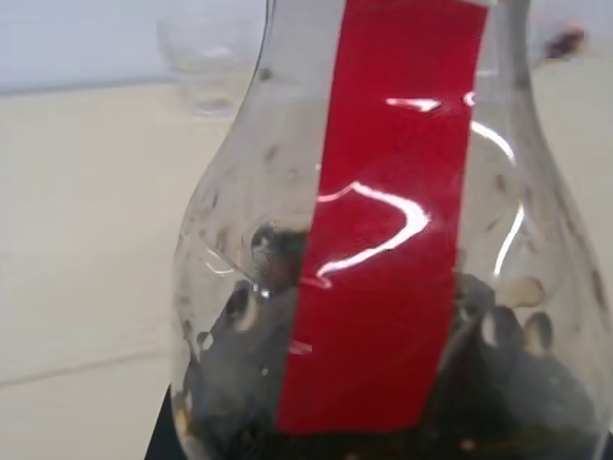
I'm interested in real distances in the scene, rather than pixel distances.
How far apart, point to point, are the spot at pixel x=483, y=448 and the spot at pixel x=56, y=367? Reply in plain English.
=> The distance separating the spot at pixel x=483, y=448 and the spot at pixel x=56, y=367 is roughly 21.1cm.
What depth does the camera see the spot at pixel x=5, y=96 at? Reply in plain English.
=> The depth of the spot at pixel x=5, y=96 is 50.9cm.
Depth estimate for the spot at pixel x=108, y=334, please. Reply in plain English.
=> By my estimate, the spot at pixel x=108, y=334 is 23.2cm from the camera.
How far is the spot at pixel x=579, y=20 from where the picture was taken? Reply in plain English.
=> Along the camera's viewing axis, the spot at pixel x=579, y=20 is 59.9cm out.
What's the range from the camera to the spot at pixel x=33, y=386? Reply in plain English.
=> The depth of the spot at pixel x=33, y=386 is 20.8cm.
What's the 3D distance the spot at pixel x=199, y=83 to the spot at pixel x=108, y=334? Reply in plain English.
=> distance from the spot at pixel x=199, y=83 to the spot at pixel x=108, y=334 is roughly 31.6cm
